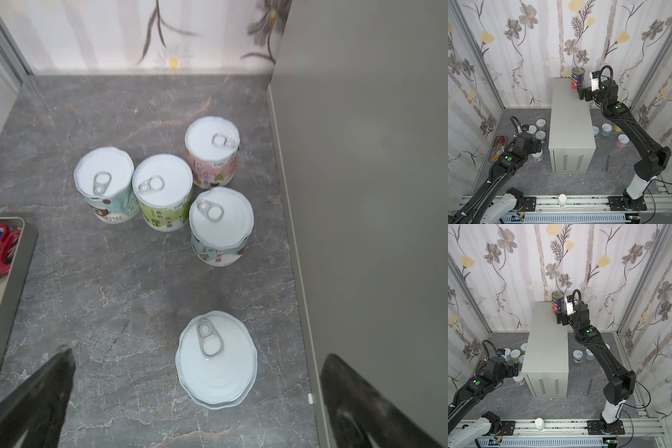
Query: How far is the metal tray seen at 14,295 in front of your fingers, counting only the gripper's forward direction? No need to be exact. Answer in a sentence.
Result: Counting only the direction the gripper points, the metal tray seen at 14,295 is ahead of the jaw tips by 17 centimetres.
Query: How far forward, along the gripper's axis, is the lone short can seen at 216,360 from the tips of the jaws? No need to be exact. Answer in a sentence.
Result: In the gripper's forward direction, the gap from the tips to the lone short can seen at 216,360 measures 9 centimetres.
Query: how far left or right do the fingers have to go to be in line with the metal tray seen at 14,295
No need to be exact. Answer in a sentence.
Result: The sideways correction needed to align the end effector with the metal tray seen at 14,295 is 22 centimetres left.
Query: What direction, left or right, puts the gripper in line with the lone short can seen at 216,360? Answer in a sentence.
Result: The lone short can seen at 216,360 lies to the gripper's right.
